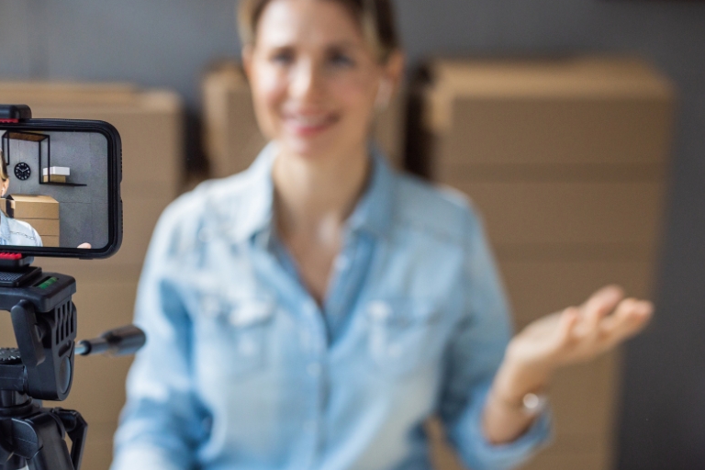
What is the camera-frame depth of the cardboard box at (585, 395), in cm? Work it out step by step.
Edge pixels: (618, 348), (557, 441)
Real span across the line of sight ≈ 22.4 cm
Span in pixels = √((618 - 557)² + (441 - 348)²) = 111 px
Focal length ≈ 860 px
Depth = focal length · real span / span in pixels = 860 · 22.4 / 111 = 173.5 cm
